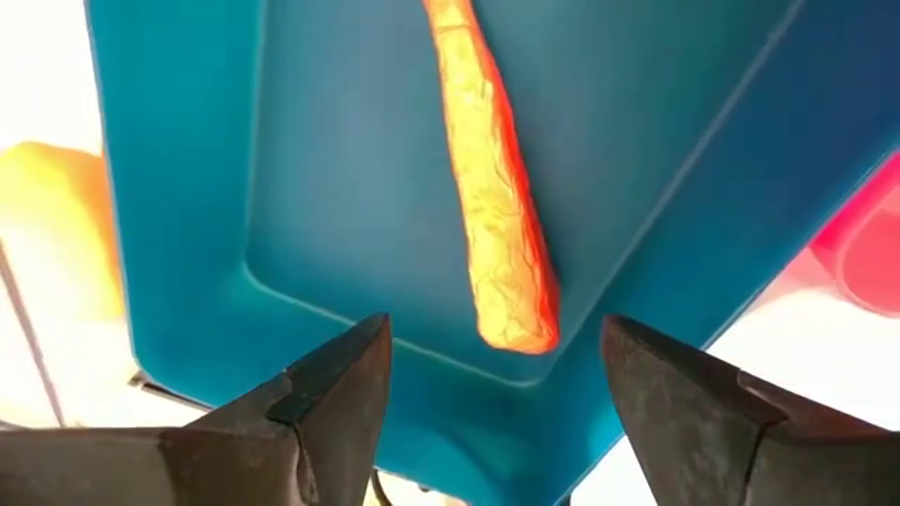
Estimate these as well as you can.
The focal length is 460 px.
[request] How far to go forward till I'm level with the teal bin at pixel (708, 107)?
[reply] ~72 mm
[request] What lateral offset do the fingertips have to make up to be aligned with the orange carrot at pixel (511, 269)?
[reply] Right 11 mm
[request] In the end effector frame, what up/down move lines me up with the teal bin at pixel (708, 107)?
[reply] Up 51 mm
[request] Q: lateral offset of the teal bin at pixel (708, 107) from the end effector's fingertips.
[reply] Right 79 mm
